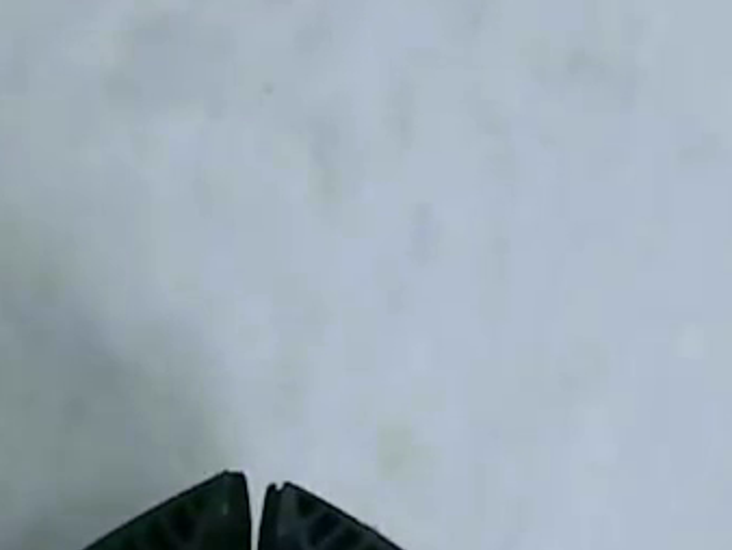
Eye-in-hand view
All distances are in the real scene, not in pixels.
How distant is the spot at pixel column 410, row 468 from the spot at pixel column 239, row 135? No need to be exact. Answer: 7 cm
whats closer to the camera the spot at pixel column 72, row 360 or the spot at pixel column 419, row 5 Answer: the spot at pixel column 72, row 360
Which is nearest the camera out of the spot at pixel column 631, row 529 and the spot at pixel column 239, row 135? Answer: the spot at pixel column 239, row 135
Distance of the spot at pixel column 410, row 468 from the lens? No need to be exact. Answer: 18 cm
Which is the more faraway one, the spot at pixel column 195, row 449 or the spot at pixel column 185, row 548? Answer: the spot at pixel column 195, row 449
